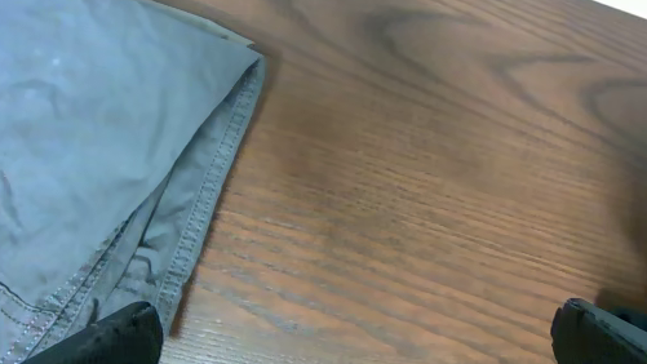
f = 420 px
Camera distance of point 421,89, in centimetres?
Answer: It's about 34.0 centimetres away.
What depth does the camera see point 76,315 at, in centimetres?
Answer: The depth is 24.1 centimetres.
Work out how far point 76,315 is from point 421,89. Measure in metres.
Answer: It comes to 0.280 metres.
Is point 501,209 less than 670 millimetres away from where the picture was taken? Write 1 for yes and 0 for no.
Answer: 1
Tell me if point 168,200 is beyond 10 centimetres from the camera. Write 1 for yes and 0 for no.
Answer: 1
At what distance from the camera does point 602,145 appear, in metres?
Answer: It's 0.349 metres away.
